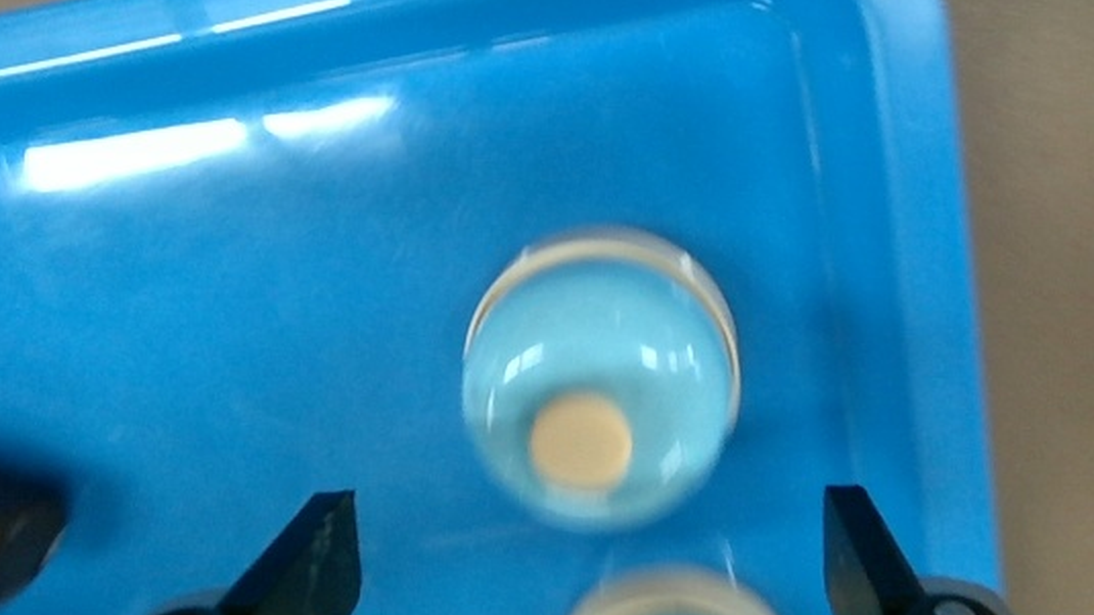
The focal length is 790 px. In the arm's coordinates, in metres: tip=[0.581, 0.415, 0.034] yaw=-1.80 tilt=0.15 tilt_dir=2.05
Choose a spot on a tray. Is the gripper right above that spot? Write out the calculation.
Tray: pixel (272, 170)
Going straight down, the gripper lands at: (590, 503)
Error right in the image ≈ -0.083 m
Error up in the image ≈ 0.064 m
Image right, in the arm's axes = (cos(yaw), sin(yaw)) = (cos(-1.80), sin(-1.80)) = (-0.227, -0.974)
Image up, in the arm's axes = (-sin(yaw), cos(yaw)) = (0.974, -0.227)
Move = error right * image right + error up * image up = -0.083 * (-0.227, -0.974) + 0.064 * (0.974, -0.227) = (0.081, 0.066) m
New position = tip + move = (0.581, 0.415) + (0.081, 0.066) = (0.662, 0.481) m
Length of the move = sqrt(0.081^2 + 0.066^2) = 0.104 m
Lined up (within 0.02 m)? 0.104 >= 0.02, so no
